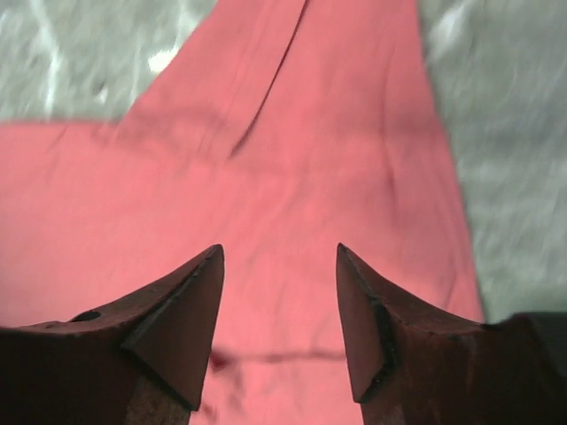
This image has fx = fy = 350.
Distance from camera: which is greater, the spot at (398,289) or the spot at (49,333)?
spot at (398,289)

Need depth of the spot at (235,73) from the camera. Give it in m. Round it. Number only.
0.22

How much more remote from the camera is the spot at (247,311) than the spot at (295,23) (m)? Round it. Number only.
0.10

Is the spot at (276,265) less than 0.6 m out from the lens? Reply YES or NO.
YES

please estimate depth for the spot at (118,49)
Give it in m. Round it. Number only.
0.24

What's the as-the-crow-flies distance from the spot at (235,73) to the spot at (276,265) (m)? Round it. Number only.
0.14

